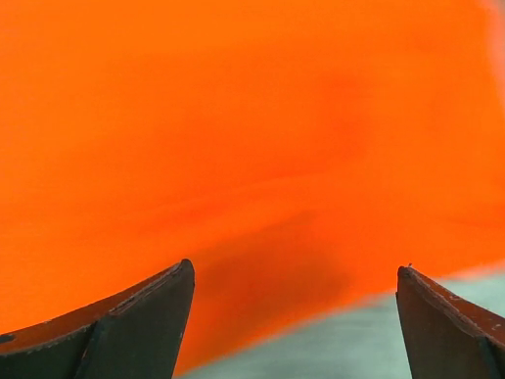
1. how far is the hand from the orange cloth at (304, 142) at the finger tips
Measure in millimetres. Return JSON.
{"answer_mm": 142}
